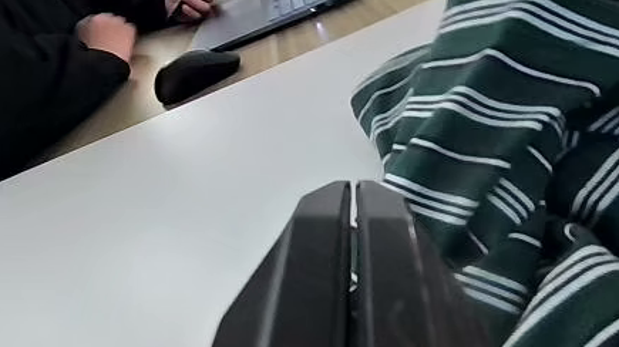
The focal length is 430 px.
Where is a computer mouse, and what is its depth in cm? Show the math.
Location: (197, 70)
Opposite edges: (155, 91), (233, 52)
Size in pixels = sqrt((233 - 155)^2 + (91 - 52)^2) = 87 px
Actual size ≈ 8.7 cm
Distance = focal length * actual size / size in pixels = 430 * 8.7 / 87 = 43.0 cm
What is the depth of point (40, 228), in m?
0.298
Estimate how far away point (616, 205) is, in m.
0.134
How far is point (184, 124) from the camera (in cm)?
35.1
